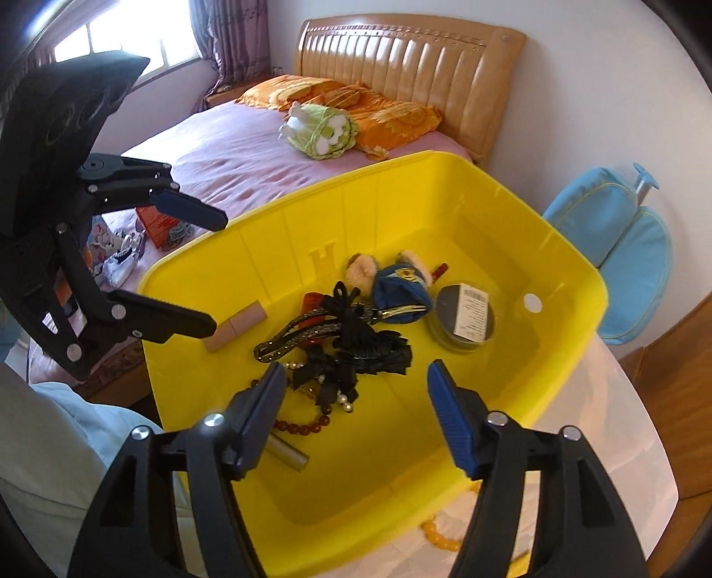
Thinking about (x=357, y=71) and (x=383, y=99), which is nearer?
(x=383, y=99)

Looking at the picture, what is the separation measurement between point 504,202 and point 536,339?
0.155 m

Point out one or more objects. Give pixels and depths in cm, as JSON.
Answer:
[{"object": "pillows", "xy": [383, 111], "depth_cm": 91.5}]

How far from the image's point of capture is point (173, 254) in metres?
0.171

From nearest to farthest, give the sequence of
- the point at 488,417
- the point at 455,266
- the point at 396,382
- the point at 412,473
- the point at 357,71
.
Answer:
the point at 488,417
the point at 412,473
the point at 396,382
the point at 455,266
the point at 357,71

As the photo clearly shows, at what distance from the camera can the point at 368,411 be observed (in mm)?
225

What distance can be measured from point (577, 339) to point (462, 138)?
3.422 feet

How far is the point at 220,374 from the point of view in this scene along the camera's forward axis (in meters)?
0.238

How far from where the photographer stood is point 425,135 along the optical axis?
0.937 meters

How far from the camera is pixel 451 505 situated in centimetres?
17.7

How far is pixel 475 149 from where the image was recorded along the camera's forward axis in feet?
2.924

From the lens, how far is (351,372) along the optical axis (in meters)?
0.215

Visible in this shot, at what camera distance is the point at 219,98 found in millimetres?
1803

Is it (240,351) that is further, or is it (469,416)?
(240,351)

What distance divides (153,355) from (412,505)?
7.08 inches

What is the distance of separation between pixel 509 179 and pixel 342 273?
1048 millimetres

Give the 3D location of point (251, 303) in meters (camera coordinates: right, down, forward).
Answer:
(-0.110, 0.006, 0.266)

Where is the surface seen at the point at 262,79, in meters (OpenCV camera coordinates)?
(-0.991, -2.238, 2.017)
